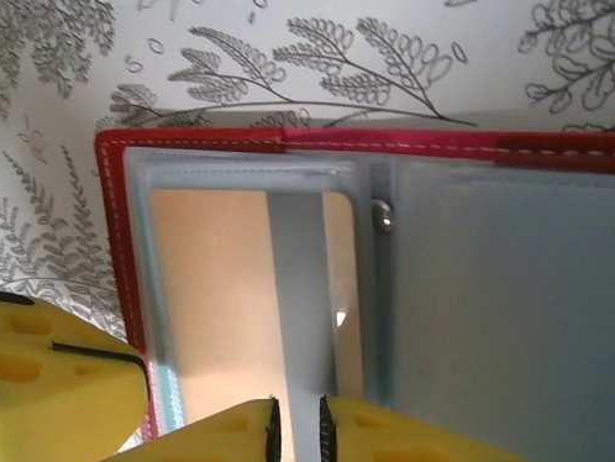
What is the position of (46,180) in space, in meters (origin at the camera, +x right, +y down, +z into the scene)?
(-0.092, -0.018, 0.167)

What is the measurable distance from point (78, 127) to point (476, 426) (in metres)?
0.14

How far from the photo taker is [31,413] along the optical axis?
0.09 m

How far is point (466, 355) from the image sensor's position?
0.09 metres

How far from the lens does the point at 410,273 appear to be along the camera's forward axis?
0.09 meters

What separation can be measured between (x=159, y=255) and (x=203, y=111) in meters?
0.04

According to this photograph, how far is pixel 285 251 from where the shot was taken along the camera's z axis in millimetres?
95

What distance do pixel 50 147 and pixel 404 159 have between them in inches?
5.07

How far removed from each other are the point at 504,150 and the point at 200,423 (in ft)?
0.22

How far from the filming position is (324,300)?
94mm

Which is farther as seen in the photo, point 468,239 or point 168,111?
point 168,111

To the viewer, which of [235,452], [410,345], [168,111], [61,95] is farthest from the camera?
[61,95]

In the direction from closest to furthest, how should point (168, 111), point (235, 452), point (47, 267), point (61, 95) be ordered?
point (235, 452) < point (168, 111) < point (61, 95) < point (47, 267)

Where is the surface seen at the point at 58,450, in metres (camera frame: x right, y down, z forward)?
(-0.051, 0.045, 0.096)

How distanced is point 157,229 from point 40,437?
0.05 meters

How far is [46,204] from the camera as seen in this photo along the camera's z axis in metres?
0.17

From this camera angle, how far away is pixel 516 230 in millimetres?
77

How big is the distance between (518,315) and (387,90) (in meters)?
0.04

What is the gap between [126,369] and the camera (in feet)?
0.36

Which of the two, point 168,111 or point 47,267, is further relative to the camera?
point 47,267

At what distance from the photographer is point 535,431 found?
8.3 cm

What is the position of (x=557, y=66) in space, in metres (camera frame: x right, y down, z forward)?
(0.037, -0.025, 0.073)

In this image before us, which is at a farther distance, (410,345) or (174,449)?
(410,345)
